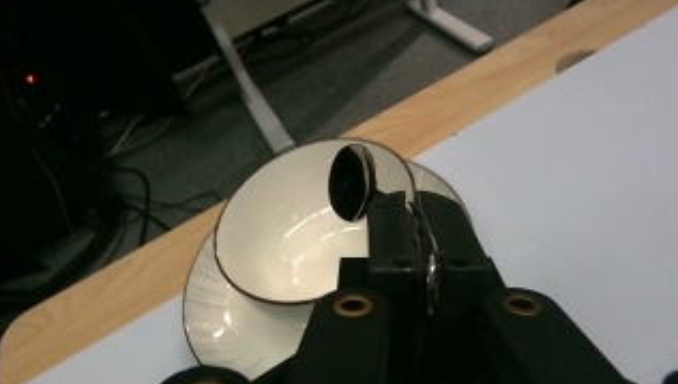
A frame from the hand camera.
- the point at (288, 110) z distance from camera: 165 cm
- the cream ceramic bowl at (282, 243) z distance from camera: 29 cm
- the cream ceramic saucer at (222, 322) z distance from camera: 29 cm
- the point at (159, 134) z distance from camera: 181 cm
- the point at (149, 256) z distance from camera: 41 cm
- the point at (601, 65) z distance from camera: 37 cm
